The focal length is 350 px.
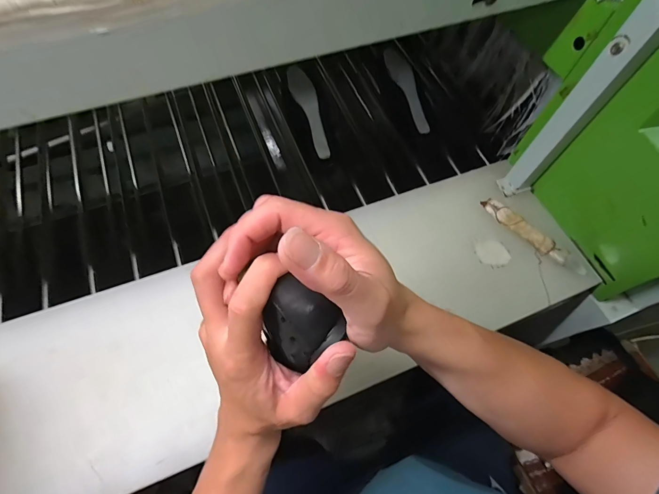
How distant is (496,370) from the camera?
27.7cm

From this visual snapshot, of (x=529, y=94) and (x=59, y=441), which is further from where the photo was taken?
(x=529, y=94)

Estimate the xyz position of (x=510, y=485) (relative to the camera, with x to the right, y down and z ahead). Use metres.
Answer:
(0.312, 0.411, 0.599)

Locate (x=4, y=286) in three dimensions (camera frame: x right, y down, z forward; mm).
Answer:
(-492, 60, 526)

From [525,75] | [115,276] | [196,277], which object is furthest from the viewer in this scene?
[115,276]

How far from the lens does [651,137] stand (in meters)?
0.386

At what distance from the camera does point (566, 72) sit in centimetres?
44.5

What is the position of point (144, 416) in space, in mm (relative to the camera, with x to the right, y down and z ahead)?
(-215, 197, 403)

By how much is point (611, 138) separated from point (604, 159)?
4.1 centimetres

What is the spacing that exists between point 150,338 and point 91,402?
8.9 centimetres

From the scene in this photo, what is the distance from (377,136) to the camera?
0.635 metres

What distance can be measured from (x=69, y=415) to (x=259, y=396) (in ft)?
1.001

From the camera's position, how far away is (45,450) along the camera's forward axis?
14.56 inches

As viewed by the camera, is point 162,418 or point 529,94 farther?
point 529,94

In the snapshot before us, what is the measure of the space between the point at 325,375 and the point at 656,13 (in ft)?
1.414

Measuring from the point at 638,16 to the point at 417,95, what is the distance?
349mm

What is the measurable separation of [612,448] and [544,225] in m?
0.331

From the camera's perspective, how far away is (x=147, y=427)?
39.9 centimetres

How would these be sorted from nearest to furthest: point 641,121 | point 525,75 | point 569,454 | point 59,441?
point 569,454
point 59,441
point 641,121
point 525,75

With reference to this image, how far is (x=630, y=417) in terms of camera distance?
1.008 feet

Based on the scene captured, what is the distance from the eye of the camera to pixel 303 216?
21.8 centimetres

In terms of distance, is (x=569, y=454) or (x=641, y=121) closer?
(x=569, y=454)

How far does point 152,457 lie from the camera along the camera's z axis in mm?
384
